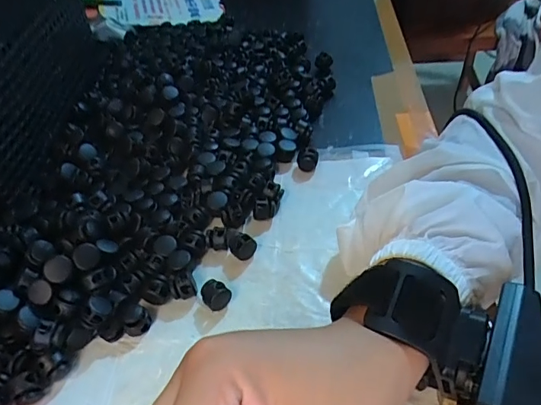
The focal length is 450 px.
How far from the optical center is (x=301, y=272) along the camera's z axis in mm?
298

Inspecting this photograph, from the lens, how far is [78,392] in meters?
0.255

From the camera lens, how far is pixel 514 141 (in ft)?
0.889

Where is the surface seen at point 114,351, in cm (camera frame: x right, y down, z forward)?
(-9.4, 9.0, 27.0)

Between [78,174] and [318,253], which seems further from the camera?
[78,174]

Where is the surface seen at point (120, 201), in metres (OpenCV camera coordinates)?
(-0.113, -0.001, 0.336)

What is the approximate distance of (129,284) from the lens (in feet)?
0.932

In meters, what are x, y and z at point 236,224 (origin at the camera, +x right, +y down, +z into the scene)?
(-0.025, 0.016, 0.323)

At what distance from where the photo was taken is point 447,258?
0.219 m

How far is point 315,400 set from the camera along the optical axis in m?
0.155

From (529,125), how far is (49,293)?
0.306 meters

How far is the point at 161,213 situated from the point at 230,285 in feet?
0.257

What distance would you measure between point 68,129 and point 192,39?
0.643ft

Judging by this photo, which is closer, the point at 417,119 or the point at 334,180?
the point at 334,180

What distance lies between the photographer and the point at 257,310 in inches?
11.05

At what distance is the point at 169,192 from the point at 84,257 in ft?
0.276

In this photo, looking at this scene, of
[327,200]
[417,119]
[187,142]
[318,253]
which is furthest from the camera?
[417,119]

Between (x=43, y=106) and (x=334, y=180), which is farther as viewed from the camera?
(x=43, y=106)

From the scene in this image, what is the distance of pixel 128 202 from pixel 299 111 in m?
0.170

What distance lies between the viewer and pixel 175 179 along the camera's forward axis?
34.9 centimetres

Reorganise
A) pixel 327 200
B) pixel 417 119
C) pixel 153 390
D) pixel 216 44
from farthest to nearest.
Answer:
1. pixel 216 44
2. pixel 417 119
3. pixel 327 200
4. pixel 153 390

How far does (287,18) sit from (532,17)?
0.890 m

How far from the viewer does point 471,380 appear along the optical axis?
0.192 meters
